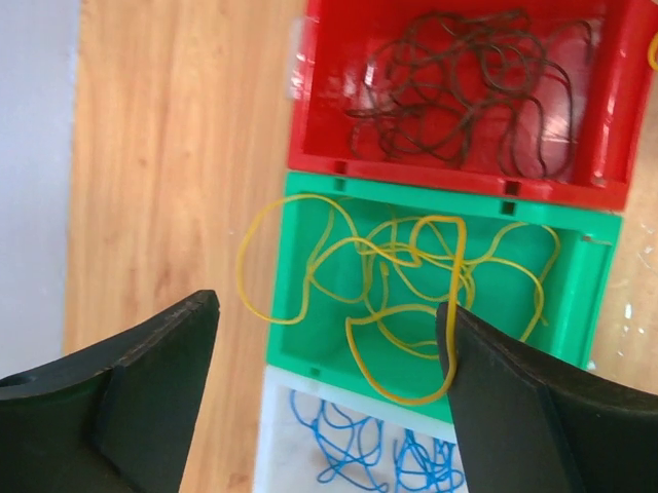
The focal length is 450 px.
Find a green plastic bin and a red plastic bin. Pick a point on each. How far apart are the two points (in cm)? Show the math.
Green plastic bin: pixel (308, 351), depth ≈ 27.7 cm
Red plastic bin: pixel (351, 28), depth ≈ 26.9 cm
Difference in the image plane ≈ 20.0 cm
Depth difference = 27.7 - 26.9 = 0.8 cm
Total distance = sqrt(difference in the image plane^2 + depth difference^2) = sqrt(20.0^2 + 0.8^2) = 20.0 cm
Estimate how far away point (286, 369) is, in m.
0.272
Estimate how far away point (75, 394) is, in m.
0.069
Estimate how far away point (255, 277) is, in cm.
36.9
